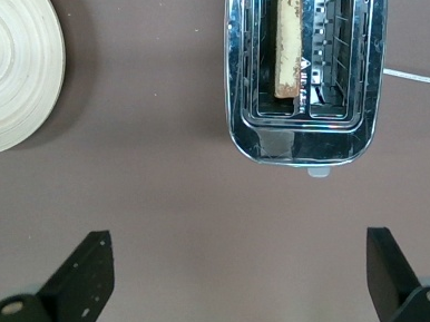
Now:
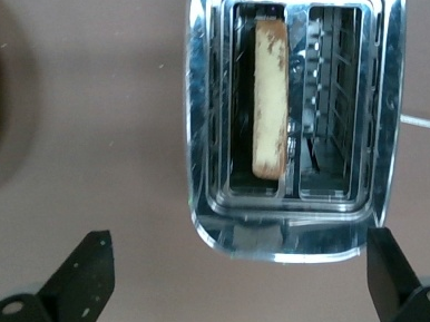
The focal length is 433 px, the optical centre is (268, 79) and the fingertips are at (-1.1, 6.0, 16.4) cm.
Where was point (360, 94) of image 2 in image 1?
[354, 38]
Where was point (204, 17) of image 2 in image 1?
out of view
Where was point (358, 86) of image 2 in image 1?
[352, 33]
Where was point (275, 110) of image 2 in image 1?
[293, 44]
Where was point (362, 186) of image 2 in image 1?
[356, 109]
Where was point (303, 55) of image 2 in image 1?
[312, 11]
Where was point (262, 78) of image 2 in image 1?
[283, 22]
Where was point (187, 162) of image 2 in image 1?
[227, 90]
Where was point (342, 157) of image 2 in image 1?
[342, 94]
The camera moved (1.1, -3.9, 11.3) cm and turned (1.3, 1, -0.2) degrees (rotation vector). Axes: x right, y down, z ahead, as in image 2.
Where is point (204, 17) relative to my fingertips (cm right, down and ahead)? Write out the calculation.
In image 1: out of view, so can't triangulate
Estimated depth ≈ 29.6 cm
Right of the camera = (x - centre x) × depth / focal length = (204 - 268) × 29.6 / 433 = -4.4 cm
Down from the camera = (y - centre y) × depth / focal length = (17 - 79) × 29.6 / 433 = -4.2 cm
Offset = (right, down, depth) - fingertips = (-4.4, -4.2, 29.6) - (-1.1, 6.0, 16.4) = (-3.3, -10.2, 13.2) cm
Would the fingertips close on that exact spot? no
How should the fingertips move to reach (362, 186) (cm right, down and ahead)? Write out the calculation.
In image 1: (356, 109)
Lens distortion: small
With the camera's turn undone = (356, 109) rotated by (-1.3, -1, 0.2) degrees = (348, 119)
Shift in y = 119 - 186 = -67 px
Pixels from centre = 119 - 79 = 40 px
Depth = (focal length × move down - pixels from centre × move ahead) / shift = (433 × (-3.9) - 40 × 11.3) / (-67) = (-1688.7 - 452) / (-67) = -2140.7 / (-67) = 32.0 cm
Right of the camera = (x - centre x) × depth / focal length = (362 - 268) × 32.0 / 433 = 6.9 cm
Down from the camera = (y - centre y) × depth / focal length = (186 - 79) × 32.0 / 433 = 7.9 cm
Offset = (right, down, depth) - fingertips = (6.9, 7.9, 32.0) - (-1.1, 6.0, 16.4) = (8.0, 1.9, 15.6) cm
Would the fingertips close on that exact spot? no
